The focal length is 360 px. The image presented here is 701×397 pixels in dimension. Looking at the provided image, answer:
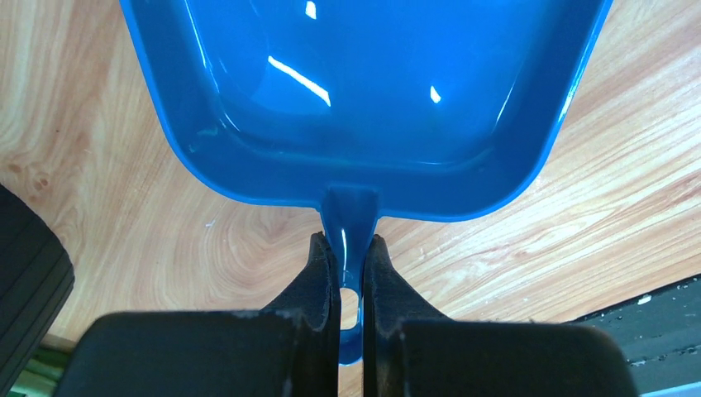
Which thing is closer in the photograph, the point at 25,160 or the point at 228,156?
the point at 228,156

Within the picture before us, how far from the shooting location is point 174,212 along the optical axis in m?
0.169

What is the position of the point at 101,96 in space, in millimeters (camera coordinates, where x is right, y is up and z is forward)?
(-93, 39, 129)

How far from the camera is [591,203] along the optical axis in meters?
0.149

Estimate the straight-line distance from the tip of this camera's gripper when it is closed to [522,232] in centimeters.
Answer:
7.9

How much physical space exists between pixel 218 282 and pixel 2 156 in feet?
0.369

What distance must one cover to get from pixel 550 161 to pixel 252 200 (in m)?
0.112

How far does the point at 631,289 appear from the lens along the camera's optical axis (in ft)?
0.611

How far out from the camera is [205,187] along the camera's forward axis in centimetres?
15.7

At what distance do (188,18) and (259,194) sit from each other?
0.059m

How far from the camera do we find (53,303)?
0.637 ft

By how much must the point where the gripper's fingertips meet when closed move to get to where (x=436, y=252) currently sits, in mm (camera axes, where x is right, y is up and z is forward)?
(41, -8, 27)

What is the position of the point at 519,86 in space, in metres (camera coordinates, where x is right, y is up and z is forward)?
(0.052, 0.037, 0.114)

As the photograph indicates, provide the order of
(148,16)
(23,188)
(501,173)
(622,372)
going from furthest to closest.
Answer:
(23,188) > (501,173) > (148,16) > (622,372)

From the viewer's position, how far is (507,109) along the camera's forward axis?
119mm

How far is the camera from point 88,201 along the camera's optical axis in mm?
168

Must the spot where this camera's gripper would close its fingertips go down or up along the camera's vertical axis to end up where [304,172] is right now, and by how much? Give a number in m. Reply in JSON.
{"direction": "up", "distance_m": 0.028}

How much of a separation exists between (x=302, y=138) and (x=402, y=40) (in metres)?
0.049

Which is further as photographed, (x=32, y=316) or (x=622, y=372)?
(x=32, y=316)

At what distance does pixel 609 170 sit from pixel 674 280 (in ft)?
0.302

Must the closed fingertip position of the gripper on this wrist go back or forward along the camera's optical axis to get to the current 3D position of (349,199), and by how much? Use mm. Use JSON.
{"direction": "back", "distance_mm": 23}

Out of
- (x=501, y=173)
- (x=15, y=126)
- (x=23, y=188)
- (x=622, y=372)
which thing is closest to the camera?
(x=622, y=372)

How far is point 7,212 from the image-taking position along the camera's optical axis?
0.164m

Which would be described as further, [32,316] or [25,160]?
[32,316]

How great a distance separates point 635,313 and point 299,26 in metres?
0.228

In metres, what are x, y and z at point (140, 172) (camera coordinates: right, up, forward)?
(-0.094, 0.013, 0.153)

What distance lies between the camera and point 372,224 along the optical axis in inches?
4.85
